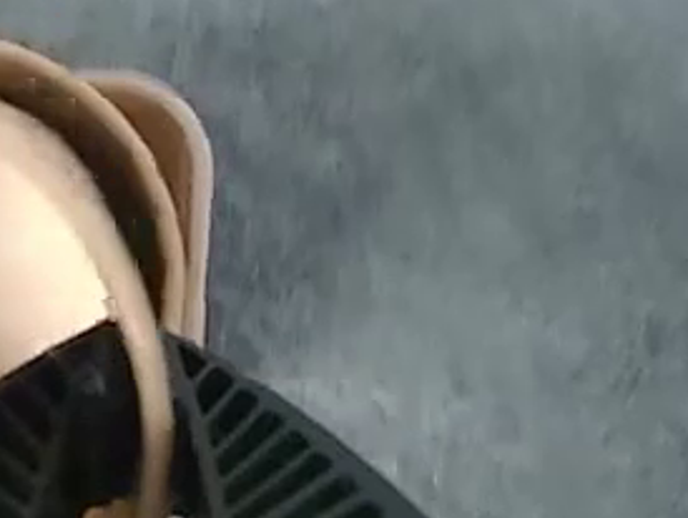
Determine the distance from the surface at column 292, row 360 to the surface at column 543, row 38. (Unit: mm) Approx. 131mm
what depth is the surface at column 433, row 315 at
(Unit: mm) Approx. 343mm
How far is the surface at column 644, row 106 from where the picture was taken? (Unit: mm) Approx. 363mm
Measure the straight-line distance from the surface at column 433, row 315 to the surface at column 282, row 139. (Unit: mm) Approx. 71mm
